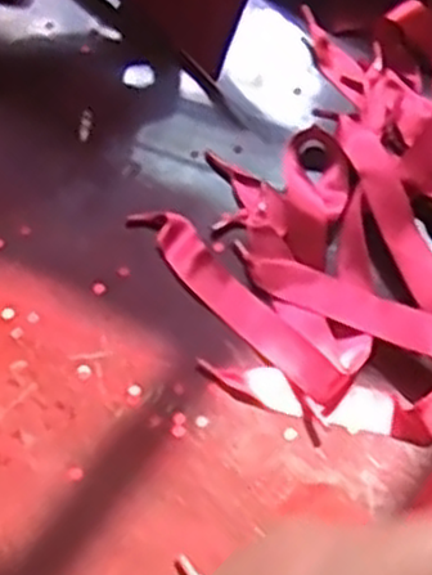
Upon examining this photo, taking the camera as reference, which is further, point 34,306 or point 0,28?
point 0,28

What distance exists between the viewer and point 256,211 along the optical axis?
0.48m

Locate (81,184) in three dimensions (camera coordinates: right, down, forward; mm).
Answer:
(-76, -58, 526)

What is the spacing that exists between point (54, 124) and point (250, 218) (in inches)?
6.16

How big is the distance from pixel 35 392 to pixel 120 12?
1.026 feet

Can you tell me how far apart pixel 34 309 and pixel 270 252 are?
121 mm

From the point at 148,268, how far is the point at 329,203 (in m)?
0.10

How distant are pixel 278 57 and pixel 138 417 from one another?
1.287 ft

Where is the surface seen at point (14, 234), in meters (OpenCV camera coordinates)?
(-0.106, -0.028, 0.495)

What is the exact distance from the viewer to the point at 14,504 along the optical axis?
1.403 feet

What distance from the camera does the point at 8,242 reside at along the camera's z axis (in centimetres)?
49.2

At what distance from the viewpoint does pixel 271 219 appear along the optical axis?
0.48m

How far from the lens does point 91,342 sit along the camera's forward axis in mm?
462

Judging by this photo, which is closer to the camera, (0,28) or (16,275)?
(16,275)

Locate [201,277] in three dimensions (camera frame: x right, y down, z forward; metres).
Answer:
(-0.007, -0.006, 0.470)

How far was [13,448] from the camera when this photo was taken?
17.18 inches

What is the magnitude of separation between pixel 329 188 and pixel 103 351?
0.478 feet

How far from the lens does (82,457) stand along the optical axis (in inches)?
17.19

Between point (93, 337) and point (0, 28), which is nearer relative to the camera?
point (93, 337)

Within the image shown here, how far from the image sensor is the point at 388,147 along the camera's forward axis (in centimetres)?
49.1

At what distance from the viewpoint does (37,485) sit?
0.43 meters
